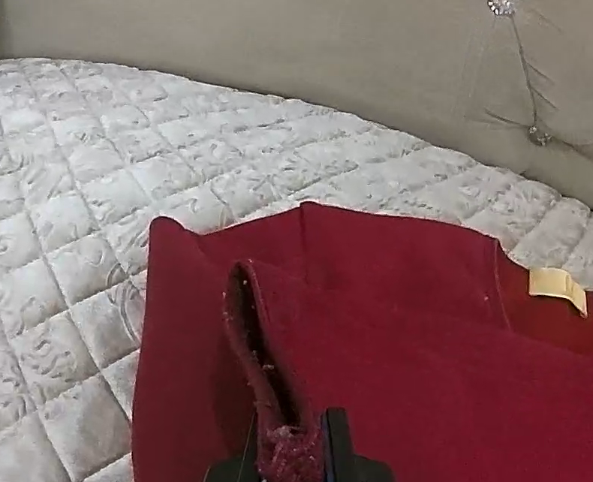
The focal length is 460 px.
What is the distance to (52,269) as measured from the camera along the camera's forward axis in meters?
0.194

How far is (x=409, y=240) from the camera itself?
0.229 metres

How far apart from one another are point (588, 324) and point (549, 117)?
174mm

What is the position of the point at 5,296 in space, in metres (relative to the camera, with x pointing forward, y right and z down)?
(0.178, -0.131, 0.021)

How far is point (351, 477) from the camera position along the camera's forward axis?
86 mm

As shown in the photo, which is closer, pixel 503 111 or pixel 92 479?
pixel 92 479

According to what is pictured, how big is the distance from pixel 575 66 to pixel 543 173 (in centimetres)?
10.4

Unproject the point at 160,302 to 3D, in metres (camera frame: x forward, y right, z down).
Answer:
(0.171, -0.052, 0.023)

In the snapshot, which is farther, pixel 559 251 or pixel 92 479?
pixel 559 251

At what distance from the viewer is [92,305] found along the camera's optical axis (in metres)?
0.187

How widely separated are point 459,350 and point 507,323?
5.6 cm

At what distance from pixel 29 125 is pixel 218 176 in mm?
137

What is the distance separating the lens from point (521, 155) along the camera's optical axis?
0.355 metres

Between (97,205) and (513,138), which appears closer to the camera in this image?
(97,205)

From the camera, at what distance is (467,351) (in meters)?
0.180

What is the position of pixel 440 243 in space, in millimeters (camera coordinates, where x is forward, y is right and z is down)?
(235, 75, 0)

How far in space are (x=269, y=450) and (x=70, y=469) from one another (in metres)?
0.095

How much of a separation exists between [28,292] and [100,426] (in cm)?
7.3

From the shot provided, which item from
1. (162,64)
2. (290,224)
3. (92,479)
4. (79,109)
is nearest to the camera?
(92,479)

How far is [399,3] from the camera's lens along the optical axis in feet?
0.984

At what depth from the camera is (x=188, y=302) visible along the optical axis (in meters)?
0.172

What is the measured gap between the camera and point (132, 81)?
333 millimetres

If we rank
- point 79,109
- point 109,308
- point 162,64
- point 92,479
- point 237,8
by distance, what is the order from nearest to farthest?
1. point 92,479
2. point 109,308
3. point 79,109
4. point 237,8
5. point 162,64
